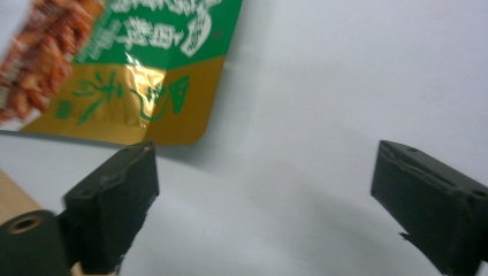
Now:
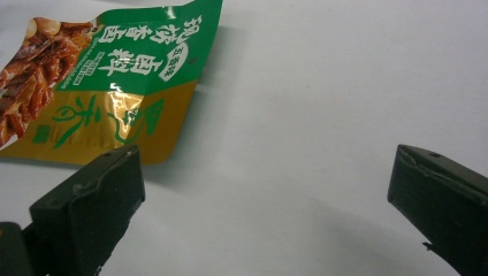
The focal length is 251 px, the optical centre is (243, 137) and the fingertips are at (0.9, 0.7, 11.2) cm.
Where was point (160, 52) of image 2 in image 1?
[180, 24]
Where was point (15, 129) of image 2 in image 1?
[36, 104]
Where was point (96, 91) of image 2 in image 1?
[115, 65]
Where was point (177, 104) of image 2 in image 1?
[204, 81]
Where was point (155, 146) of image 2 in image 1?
[184, 125]
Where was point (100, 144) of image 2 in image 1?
[125, 121]
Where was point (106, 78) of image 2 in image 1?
[125, 52]
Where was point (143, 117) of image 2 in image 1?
[167, 95]
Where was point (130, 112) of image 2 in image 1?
[153, 88]
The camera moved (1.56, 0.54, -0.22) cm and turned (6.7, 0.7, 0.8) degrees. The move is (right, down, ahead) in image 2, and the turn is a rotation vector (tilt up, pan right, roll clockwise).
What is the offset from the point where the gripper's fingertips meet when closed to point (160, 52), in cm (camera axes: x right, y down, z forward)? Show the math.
Same point in image 1: (180, 24)
Lens distortion: small
Corrected for the turn = (180, 24) rotated by (-6.7, -0.7, -0.8) degrees = (178, 58)
Parallax in x = 178 − 160 = 18 px
Pixels from centre = 178 − 243 = -65 px
Depth = (focal length × move right − pixels from centre × move ahead) ÷ parallax = (251 × 1.56 − (-65) × (-0.22)) ÷ 18 = (391.56 − 14.3) ÷ 18 = 377.26 ÷ 18 = 21.0 cm
Right of the camera = (x − centre x) × depth ÷ focal length = (160 − 243) × 21.0 ÷ 251 = -6.9 cm
Down from the camera = (y − centre y) × depth ÷ focal length = (52 − 137) × 21.0 ÷ 251 = -7.1 cm
From the fingertips = (right, down, depth) − fingertips = (-6.9, -7.1, 21.0) − (0.9, 0.7, 11.2) = (-7.8, -7.8, 9.8) cm
Between the fingers? no
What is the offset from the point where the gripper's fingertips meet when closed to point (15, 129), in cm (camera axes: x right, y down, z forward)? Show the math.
Same point in image 1: (36, 104)
Lens distortion: small
Corrected for the turn = (36, 104) rotated by (-6.7, -0.7, -0.8) degrees = (32, 136)
Parallax in x = 32 − 15 = 17 px
Pixels from centre = 32 − 243 = -211 px
Depth = (focal length × move right − pixels from centre × move ahead) ÷ parallax = (251 × 1.56 − (-211) × (-0.22)) ÷ 17 = (391.56 − 46.42) ÷ 17 = 345.14 ÷ 17 = 20.3 cm
Right of the camera ≈ -18.6 cm
Down from the camera ≈ -0.7 cm
From the fingertips = (right, down, depth) − fingertips = (-18.6, -0.7, 20.3) − (0.9, 0.7, 11.2) = (-19.5, -1.4, 9.1) cm
Between the fingers? no
